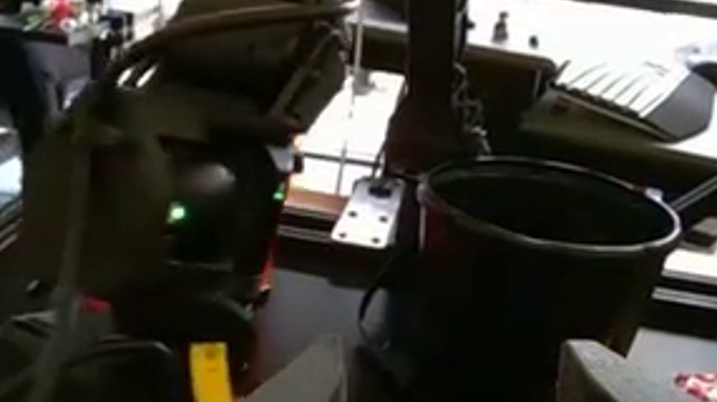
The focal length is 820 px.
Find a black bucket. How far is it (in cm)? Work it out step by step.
Location: (504, 305)
Edge pixels: (415, 282), (642, 309)
Size in the image = √((642 - 415)² + (309 - 282)²) = 229 px
Real size ≈ 14.7 cm
Distance from the camera = focal length · real size / size in the image = 820 · 14.7 / 229 = 52.6 cm
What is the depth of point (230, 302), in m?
0.39
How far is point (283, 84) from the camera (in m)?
0.36
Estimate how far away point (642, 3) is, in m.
3.20
